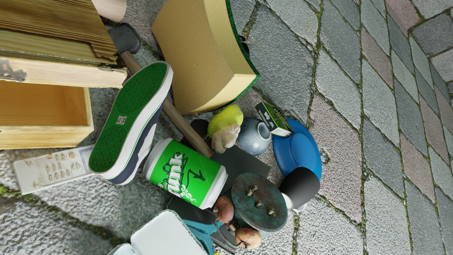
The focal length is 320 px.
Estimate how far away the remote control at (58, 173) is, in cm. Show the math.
Edge pixels: (12, 165), (93, 147)
Physical size across the line of sight: about 13.2 cm
Apparent size = sqrt((93 - 12)^2 + (165 - 147)^2) = 83 px
Depth = focal length * physical size / apparent size = 320 * 13.2 / 83 = 50.9 cm
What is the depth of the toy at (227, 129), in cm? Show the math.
Edge pixels: (223, 109), (223, 153)
Physical size across the line of sight: about 9.1 cm
Apparent size = 153 - 109 = 44 px
Depth = focal length * physical size / apparent size = 320 * 9.1 / 44 = 66.2 cm
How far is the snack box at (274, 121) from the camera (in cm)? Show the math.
Edge pixels: (262, 101), (286, 137)
Physical size across the line of sight: about 11.5 cm
Apparent size = sqrt((286 - 262)^2 + (137 - 101)^2) = 43 px
Depth = focal length * physical size / apparent size = 320 * 11.5 / 43 = 85.6 cm
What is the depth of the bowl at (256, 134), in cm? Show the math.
Edge pixels: (253, 118), (253, 156)
Physical size across the line of sight: about 9.7 cm
Apparent size = 156 - 118 = 38 px
Depth = focal length * physical size / apparent size = 320 * 9.7 / 38 = 81.7 cm
